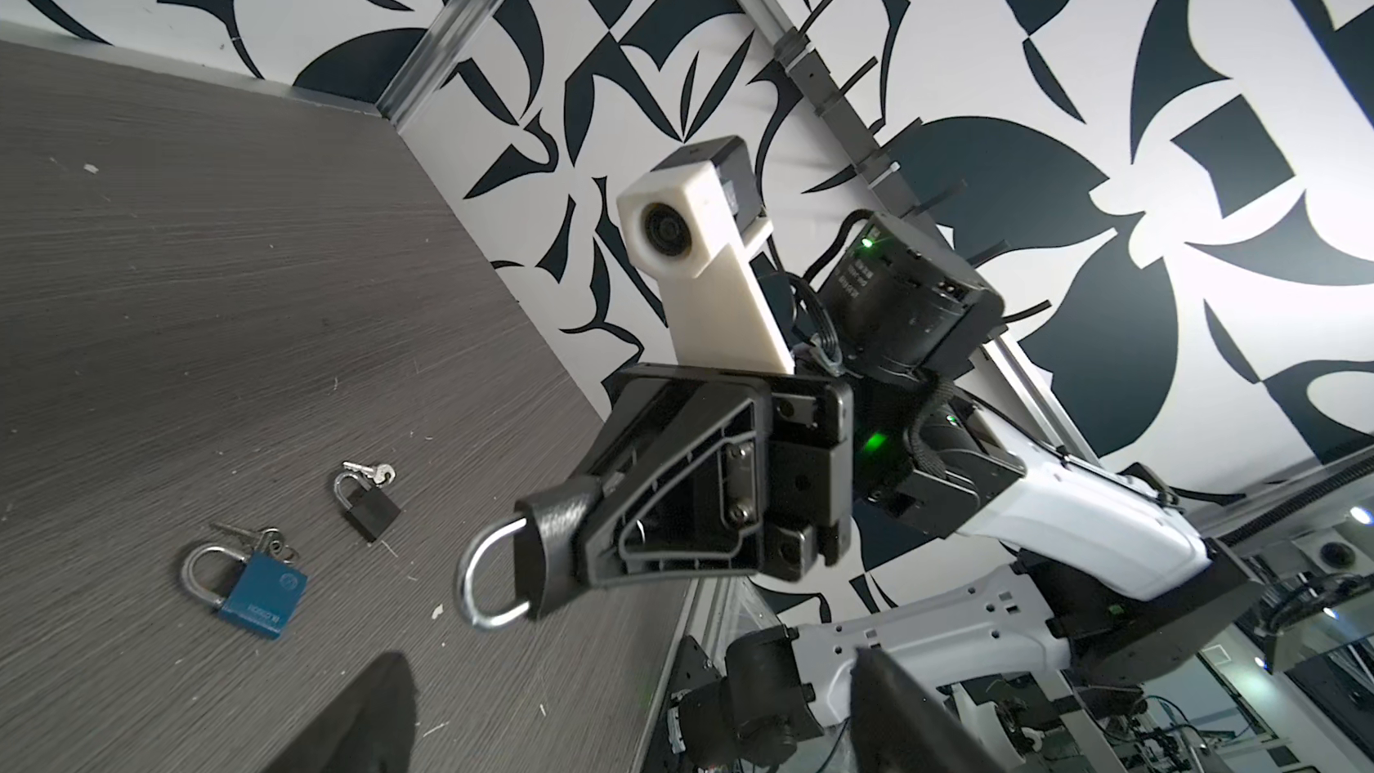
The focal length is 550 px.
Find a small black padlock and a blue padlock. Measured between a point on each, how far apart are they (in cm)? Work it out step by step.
Small black padlock: pixel (369, 511), depth ≈ 40.4 cm
Blue padlock: pixel (260, 603), depth ≈ 31.5 cm
Difference across the image ≈ 3.6 cm
Depth difference = 40.4 - 31.5 = 8.9 cm
Total distance = √(difference across the image² + depth difference²) = √(3.6² + 8.9²) = 9.6 cm
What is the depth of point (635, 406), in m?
0.205
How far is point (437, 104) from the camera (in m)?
0.791
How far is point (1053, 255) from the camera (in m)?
0.610
